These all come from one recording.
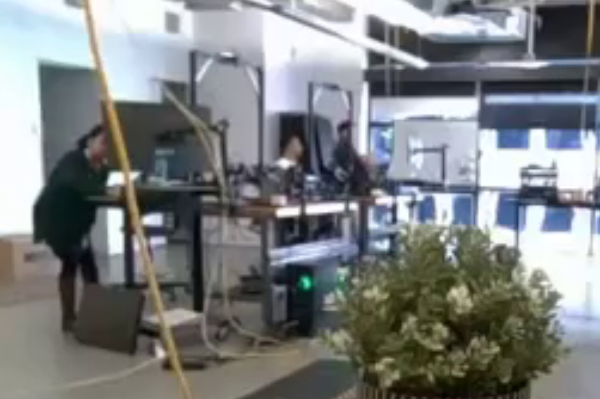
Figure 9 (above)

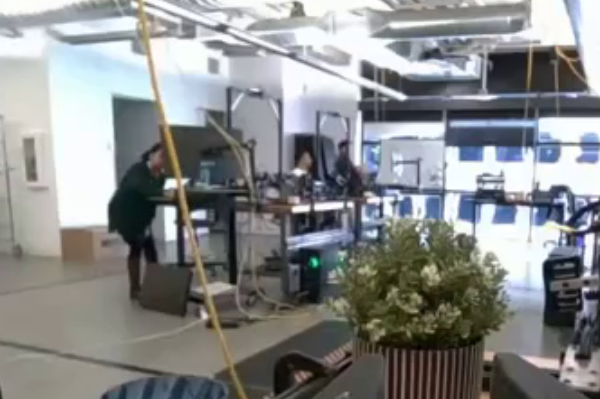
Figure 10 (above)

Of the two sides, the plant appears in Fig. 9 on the right.
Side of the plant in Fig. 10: right.
